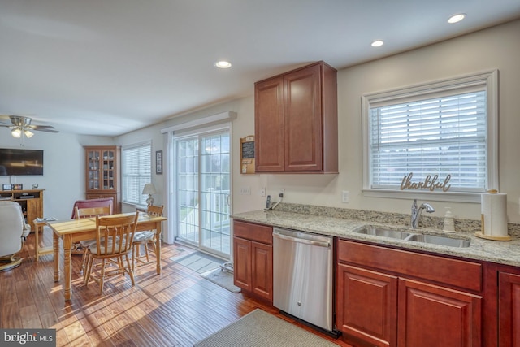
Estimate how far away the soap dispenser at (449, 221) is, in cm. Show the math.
Opposite edges: (448, 207), (448, 232)
Real span ≈ 20.0 cm
Apparent span = 232 − 207 = 25 px
Focal length ≈ 270 px
Distance = focal length × real span / apparent span = 270 × 20.0 / 25 = 216.0 cm
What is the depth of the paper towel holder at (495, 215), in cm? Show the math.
Opposite edges: (493, 188), (493, 240)
Real span ≈ 36.5 cm
Apparent span = 240 − 188 = 52 px
Distance = focal length × real span / apparent span = 270 × 36.5 / 52 = 189.5 cm
